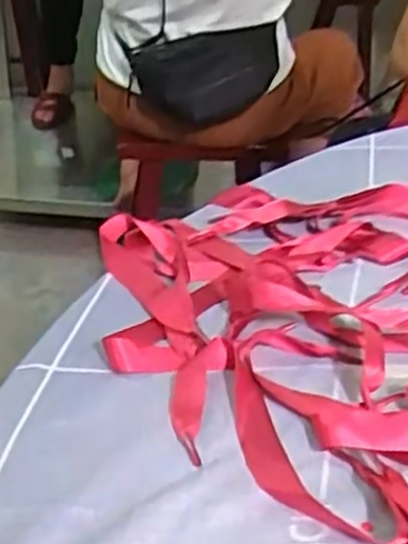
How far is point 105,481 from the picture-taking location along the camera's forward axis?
0.347 m

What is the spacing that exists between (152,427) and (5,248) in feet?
6.157

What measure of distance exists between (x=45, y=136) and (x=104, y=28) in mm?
1000

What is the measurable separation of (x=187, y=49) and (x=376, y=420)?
3.689ft

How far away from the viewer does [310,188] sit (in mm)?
695

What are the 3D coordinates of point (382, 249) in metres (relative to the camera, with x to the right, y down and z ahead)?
(0.123, -0.013, 0.545)

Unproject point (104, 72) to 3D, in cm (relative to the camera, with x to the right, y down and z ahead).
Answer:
(-19.9, -38.3, 149.9)

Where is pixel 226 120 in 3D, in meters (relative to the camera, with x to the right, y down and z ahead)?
(0.036, -0.279, 1.472)

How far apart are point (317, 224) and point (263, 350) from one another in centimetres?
17.1

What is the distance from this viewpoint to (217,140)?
1.530 m

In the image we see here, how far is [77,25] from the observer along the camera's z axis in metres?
2.571

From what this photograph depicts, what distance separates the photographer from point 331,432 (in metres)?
0.377

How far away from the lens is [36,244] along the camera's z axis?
7.128 feet

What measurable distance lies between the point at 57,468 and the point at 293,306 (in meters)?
0.180

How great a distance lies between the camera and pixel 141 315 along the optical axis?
468 millimetres

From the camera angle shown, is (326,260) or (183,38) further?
(183,38)

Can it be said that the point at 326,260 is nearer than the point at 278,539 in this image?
No

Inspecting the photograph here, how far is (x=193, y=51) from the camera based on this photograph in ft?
4.570

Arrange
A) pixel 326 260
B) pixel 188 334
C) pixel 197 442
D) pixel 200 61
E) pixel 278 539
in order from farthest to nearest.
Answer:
pixel 200 61, pixel 326 260, pixel 188 334, pixel 197 442, pixel 278 539

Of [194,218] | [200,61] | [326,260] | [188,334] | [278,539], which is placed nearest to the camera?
[278,539]

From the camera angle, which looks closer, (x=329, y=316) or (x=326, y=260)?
(x=329, y=316)

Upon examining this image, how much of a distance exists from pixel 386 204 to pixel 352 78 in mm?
1133

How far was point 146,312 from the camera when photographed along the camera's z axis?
0.469m
